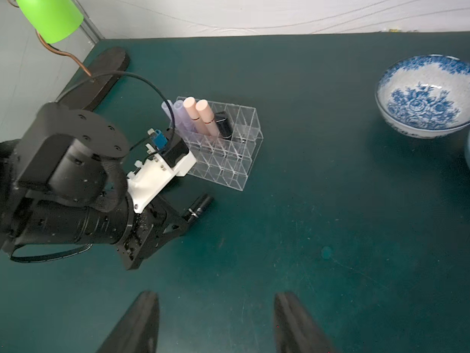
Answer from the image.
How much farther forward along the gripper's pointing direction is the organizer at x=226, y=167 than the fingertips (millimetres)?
about 318 millimetres
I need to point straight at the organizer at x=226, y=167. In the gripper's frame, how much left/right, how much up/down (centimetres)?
2.4 centimetres right / 11.4 centimetres down
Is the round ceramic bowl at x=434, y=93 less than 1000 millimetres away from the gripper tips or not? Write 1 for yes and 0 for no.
1
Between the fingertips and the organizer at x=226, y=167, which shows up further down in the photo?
the fingertips
